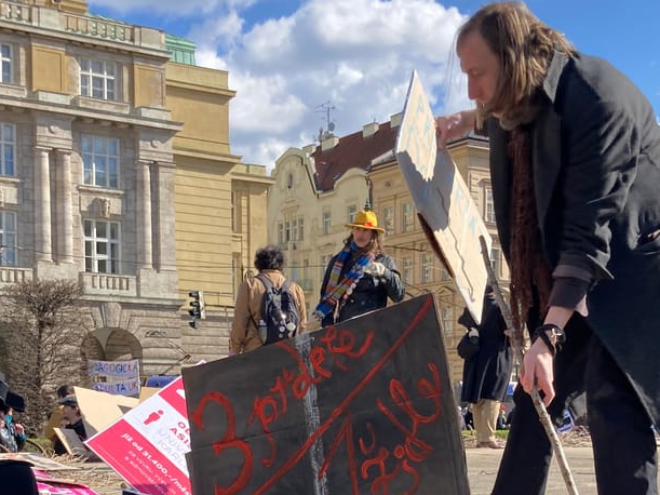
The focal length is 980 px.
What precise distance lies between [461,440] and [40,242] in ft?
127

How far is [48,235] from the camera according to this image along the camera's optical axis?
39.3 meters

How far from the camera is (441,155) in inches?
108

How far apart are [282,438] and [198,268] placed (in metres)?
43.1

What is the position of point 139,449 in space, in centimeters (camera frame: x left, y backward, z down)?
(75, -386, 79)

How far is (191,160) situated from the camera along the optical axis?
153 feet

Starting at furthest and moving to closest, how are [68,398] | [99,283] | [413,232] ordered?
[413,232], [99,283], [68,398]

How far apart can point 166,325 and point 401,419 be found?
40.5 m

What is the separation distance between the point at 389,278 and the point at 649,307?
14.1 ft

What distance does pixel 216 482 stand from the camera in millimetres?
2925

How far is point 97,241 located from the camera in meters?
41.3

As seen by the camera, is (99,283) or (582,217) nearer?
(582,217)

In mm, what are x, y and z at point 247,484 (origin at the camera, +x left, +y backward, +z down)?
(237, -2837, 683)

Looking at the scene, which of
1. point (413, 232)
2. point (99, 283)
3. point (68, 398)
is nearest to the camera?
point (68, 398)

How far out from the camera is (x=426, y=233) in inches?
101

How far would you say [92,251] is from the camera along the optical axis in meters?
41.0

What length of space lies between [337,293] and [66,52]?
120 ft

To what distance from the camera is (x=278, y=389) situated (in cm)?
277

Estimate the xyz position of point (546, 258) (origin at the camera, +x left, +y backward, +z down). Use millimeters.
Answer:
(-589, -2688, 31)

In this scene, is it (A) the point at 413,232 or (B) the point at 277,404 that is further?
(A) the point at 413,232

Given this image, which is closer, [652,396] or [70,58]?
[652,396]

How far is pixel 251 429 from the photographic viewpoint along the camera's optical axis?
2846 millimetres

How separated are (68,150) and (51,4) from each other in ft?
28.0
